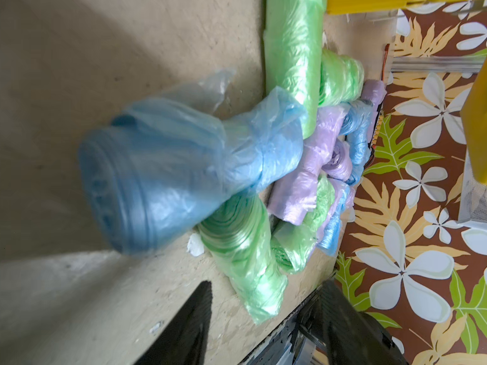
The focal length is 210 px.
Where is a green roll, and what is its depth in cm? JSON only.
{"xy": [295, 9], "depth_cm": 11.0}
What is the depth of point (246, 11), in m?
0.113
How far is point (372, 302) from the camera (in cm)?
67.7
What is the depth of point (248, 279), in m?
0.129
